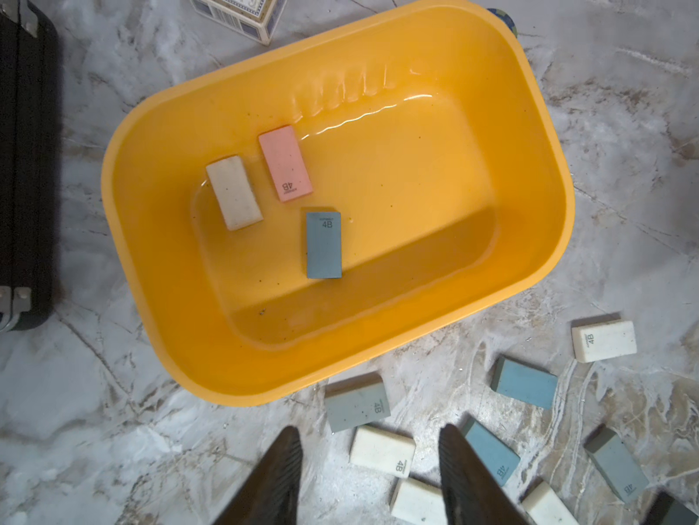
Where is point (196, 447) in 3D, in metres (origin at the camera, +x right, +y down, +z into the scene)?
(-0.108, 0.124, 0.216)

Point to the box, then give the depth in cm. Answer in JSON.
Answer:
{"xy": [147, 254], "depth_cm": 17.3}

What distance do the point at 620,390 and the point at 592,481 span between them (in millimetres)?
70

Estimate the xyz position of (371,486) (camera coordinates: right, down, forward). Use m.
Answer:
(0.017, 0.155, 0.212)

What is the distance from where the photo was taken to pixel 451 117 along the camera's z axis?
221 millimetres

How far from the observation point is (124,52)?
9.17 inches

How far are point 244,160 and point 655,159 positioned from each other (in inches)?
12.76

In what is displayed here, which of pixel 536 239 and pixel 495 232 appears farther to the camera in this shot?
pixel 495 232

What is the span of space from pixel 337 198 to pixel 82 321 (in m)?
0.197

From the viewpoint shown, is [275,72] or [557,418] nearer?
[275,72]

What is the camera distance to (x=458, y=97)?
21.5 centimetres

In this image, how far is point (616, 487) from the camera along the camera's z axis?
200mm

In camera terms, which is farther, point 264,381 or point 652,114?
point 652,114

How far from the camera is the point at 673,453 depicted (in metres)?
0.210

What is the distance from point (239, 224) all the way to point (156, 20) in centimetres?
15.7

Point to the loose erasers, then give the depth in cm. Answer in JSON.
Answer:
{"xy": [381, 451], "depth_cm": 20.4}

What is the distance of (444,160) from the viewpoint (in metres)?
0.220

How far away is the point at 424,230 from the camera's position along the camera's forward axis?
21.8 centimetres

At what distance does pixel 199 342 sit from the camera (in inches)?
7.14
